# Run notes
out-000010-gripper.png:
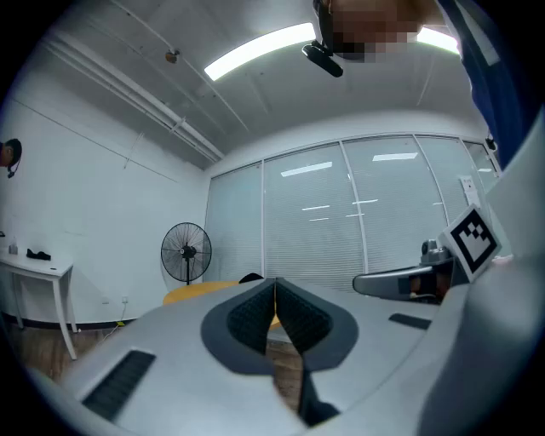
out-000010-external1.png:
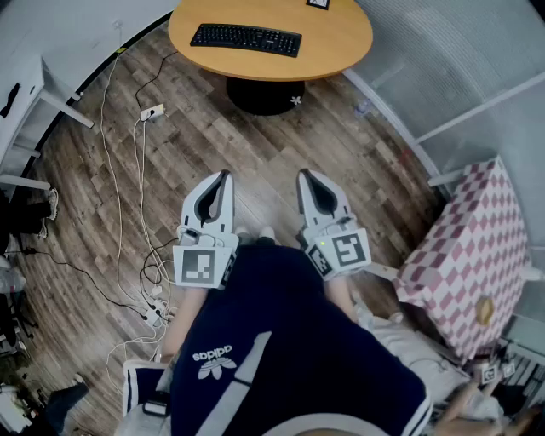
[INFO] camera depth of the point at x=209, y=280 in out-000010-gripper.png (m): 1.66
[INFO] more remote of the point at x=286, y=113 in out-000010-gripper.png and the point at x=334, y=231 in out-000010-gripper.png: point at x=286, y=113 in out-000010-gripper.png
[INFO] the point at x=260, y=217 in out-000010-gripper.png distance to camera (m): 1.58
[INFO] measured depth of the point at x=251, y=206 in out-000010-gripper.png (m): 1.67
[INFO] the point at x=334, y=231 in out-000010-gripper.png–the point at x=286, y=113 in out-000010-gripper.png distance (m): 2.12
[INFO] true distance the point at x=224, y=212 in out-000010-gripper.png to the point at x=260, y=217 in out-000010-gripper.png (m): 0.62
